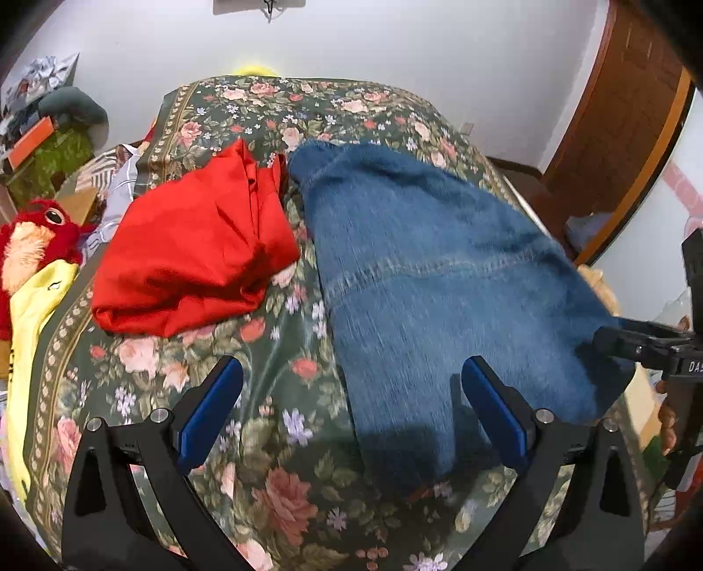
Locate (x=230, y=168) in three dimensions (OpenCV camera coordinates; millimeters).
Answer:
(-138, -128, 262)

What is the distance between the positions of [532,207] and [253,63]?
1.839 metres

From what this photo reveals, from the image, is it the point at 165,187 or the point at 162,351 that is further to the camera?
the point at 165,187

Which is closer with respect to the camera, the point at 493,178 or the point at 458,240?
the point at 458,240

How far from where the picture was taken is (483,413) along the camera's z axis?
8.3 cm

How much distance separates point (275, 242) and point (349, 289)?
0.376 feet

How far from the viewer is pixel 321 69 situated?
3.293ft

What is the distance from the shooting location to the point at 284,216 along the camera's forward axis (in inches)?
10.34

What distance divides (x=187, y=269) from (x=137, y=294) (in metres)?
0.068

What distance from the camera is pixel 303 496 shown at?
0.134 metres

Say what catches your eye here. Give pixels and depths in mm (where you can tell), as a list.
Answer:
- floral bedspread (281, 444): 159 mm
- clutter (48, 131)

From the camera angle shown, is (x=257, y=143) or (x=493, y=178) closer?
(x=257, y=143)

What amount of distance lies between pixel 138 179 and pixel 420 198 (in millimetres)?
452

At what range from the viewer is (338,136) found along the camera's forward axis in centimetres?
43.4

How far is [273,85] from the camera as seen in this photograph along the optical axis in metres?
0.471

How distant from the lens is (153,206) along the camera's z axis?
10.59 inches

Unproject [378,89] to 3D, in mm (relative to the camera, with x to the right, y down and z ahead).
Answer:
(64, -477, 541)

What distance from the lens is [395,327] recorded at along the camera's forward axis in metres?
0.141
